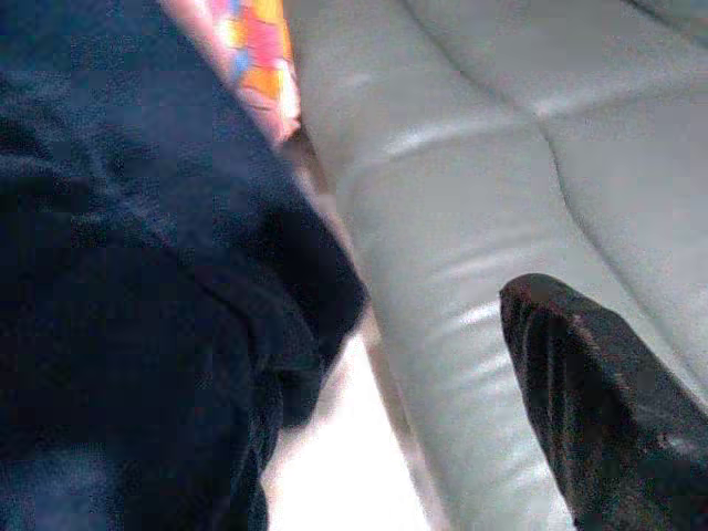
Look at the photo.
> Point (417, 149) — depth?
50.6 centimetres
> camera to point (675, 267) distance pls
39.6 centimetres
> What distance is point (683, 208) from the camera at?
43.0 centimetres
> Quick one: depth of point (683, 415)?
5.7 centimetres
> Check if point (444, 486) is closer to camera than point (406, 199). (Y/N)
Y
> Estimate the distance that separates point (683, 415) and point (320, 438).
77.7 centimetres
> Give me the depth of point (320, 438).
77.3 centimetres
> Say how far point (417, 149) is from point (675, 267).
27.6 centimetres
